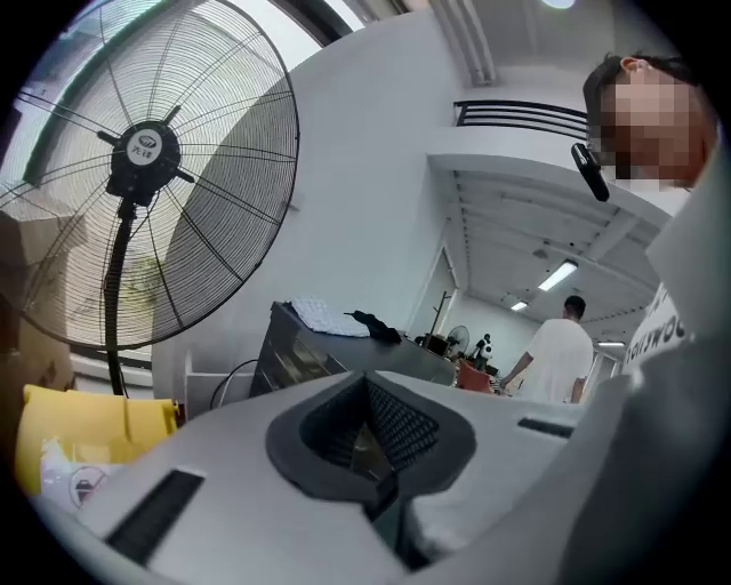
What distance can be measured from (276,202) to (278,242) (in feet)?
1.00

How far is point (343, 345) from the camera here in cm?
40.9

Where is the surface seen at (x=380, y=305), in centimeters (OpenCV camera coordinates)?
(15.0, 15.3, 155.6)

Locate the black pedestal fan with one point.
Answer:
(142, 159)

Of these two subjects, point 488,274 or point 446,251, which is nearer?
point 446,251

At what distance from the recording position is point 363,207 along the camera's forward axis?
1.01m

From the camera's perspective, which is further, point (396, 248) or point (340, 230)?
point (396, 248)

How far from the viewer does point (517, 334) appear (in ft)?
12.79

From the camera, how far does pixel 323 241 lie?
2.903 feet

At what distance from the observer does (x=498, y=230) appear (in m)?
2.09

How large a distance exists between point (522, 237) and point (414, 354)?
262.5 cm

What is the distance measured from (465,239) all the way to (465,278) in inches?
77.68

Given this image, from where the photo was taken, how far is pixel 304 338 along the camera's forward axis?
38.2cm

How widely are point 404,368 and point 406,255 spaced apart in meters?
1.34

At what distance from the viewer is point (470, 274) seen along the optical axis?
4153mm

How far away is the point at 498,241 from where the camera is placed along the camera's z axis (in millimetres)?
2312

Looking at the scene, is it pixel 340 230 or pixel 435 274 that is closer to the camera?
pixel 340 230

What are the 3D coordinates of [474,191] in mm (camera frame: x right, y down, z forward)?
(1340, -1189, 1728)
